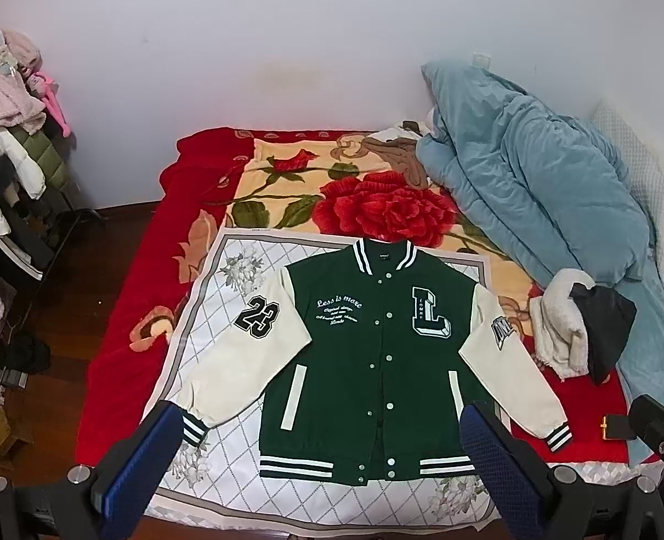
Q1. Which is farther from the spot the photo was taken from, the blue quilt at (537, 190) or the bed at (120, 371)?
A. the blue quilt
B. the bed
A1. A

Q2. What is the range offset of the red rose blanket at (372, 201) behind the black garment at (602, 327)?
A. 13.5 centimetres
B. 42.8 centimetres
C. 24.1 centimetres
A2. B

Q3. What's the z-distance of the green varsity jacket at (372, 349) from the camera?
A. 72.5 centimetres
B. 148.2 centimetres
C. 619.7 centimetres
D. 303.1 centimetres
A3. A

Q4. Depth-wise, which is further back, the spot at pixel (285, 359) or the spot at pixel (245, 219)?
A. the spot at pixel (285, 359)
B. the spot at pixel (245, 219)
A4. B

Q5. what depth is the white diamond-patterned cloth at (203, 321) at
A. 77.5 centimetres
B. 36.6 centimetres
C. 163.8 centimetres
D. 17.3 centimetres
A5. A

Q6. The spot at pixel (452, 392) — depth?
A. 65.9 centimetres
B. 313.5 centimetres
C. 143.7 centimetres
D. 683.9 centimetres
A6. A

